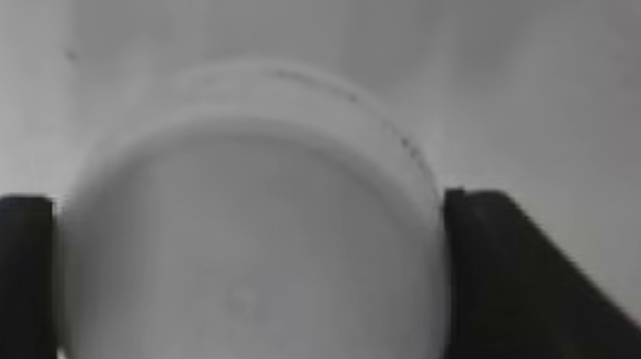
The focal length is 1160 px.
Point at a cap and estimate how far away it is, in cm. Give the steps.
Location: (248, 269)
Endpoints: (58, 268), (447, 268)
Size in the image = 447 − 58 = 389 px
Actual size ≈ 3.6 cm
Distance = focal length × actual size ÷ size in the image = 1160 × 3.6 ÷ 389 = 10.7 cm
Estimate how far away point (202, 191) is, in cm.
10.5
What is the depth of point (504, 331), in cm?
9.5
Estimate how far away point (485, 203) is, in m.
0.112
